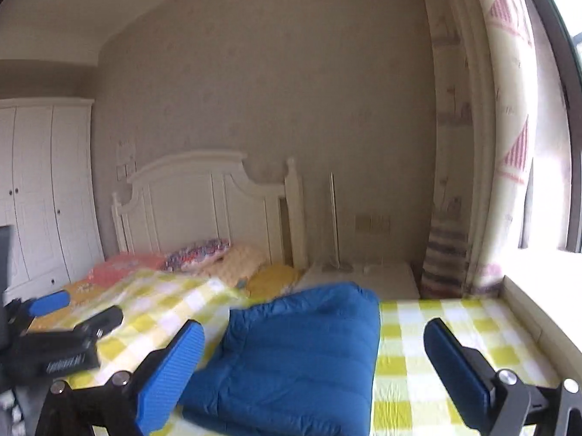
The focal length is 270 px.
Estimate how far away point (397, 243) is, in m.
1.30
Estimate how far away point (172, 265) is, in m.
1.14
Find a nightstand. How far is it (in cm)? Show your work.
Pixel: (392, 281)
Opposite edges: (298, 282), (414, 281)
Span in the image = sqrt((414 - 298)**2 + (282 - 281)**2) = 116 px
Real span ~ 51.4 cm
Distance from the camera = focal length * real span / span in the image = 270 * 51.4 / 116 = 119.6 cm
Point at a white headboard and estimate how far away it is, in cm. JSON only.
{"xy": [193, 196], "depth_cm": 145.5}
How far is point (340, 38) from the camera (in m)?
1.07
